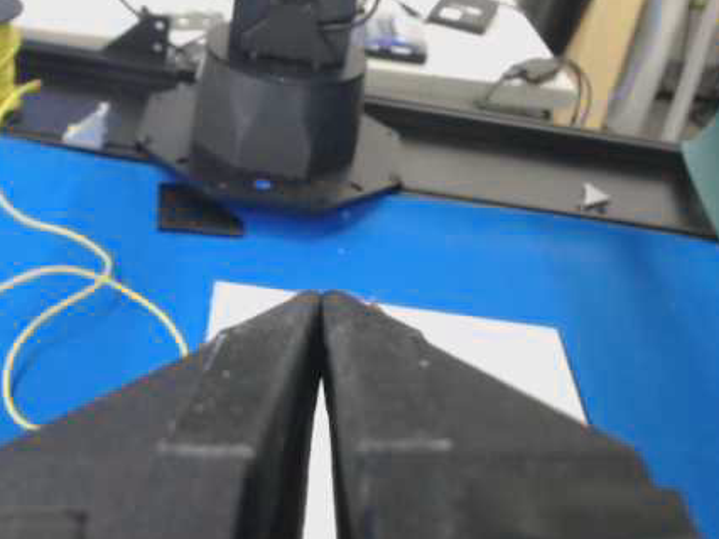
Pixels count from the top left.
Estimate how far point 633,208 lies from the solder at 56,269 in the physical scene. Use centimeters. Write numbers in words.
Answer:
Forty-four centimetres.
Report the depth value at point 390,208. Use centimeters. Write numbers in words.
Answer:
Seventy-seven centimetres.
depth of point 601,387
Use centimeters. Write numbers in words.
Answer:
Sixty-two centimetres.
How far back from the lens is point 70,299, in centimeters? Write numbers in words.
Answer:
Sixty centimetres.
